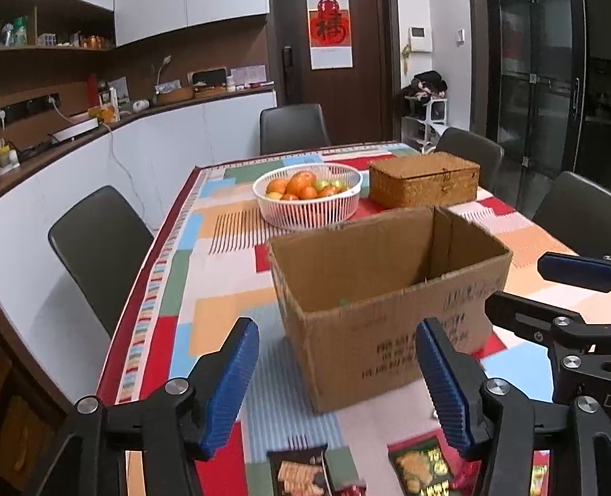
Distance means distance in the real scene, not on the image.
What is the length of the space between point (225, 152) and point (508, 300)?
2116 mm

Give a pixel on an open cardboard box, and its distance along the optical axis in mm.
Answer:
(383, 305), 264 mm

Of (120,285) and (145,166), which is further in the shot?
(145,166)

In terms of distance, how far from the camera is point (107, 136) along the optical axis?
1346 mm

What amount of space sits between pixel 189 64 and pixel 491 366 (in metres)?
2.401

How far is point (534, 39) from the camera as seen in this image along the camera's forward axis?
3.837 feet

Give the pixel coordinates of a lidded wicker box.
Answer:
[424, 186]

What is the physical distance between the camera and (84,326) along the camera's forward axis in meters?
1.005

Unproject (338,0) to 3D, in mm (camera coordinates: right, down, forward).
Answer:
(206, -1930, 1998)

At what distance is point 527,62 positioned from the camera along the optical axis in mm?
1295

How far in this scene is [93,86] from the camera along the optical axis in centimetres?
173.8

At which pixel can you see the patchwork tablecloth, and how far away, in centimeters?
(214, 263), 62.4 centimeters

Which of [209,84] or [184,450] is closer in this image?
[184,450]

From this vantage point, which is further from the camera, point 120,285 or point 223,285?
point 120,285

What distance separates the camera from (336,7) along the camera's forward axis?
2.027 metres

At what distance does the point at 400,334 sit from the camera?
29.0 cm

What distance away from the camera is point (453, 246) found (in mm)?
399

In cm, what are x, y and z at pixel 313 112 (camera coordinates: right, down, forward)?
(3.9, -79.4, 179.4)

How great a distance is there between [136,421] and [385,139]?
2818 millimetres

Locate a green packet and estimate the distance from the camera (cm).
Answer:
(428, 474), 24.0 cm

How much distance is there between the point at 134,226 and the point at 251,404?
2.727 feet
